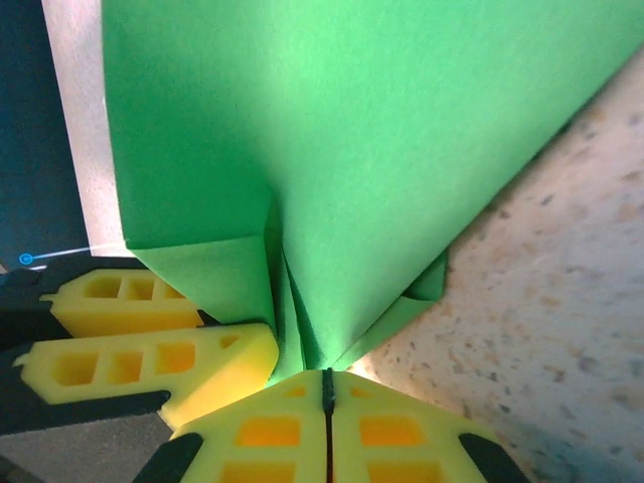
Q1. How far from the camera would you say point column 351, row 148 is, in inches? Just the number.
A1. 3

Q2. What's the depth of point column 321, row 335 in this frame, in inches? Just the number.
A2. 4

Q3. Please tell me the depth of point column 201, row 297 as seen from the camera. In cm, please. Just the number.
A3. 10

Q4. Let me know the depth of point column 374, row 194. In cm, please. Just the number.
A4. 7

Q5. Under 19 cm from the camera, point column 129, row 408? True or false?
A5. true

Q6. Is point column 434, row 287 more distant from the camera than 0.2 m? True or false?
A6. false

